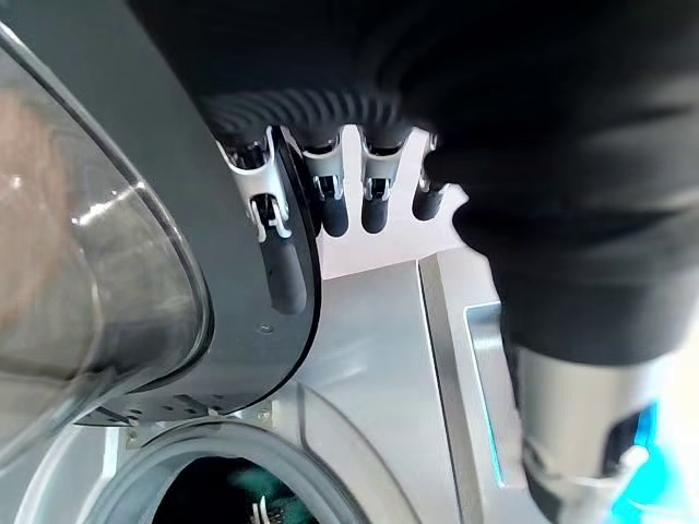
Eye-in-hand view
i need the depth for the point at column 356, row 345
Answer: Approximately 32.6 centimetres.
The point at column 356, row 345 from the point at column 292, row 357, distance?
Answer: About 11.8 centimetres, straight-line.
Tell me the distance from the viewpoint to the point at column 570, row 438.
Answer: About 7.5 centimetres from the camera.
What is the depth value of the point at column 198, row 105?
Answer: 8.0 centimetres from the camera.
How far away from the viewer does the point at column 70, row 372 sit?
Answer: The camera is 20.1 centimetres from the point at column 70, row 372.
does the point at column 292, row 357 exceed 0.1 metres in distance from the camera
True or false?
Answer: True
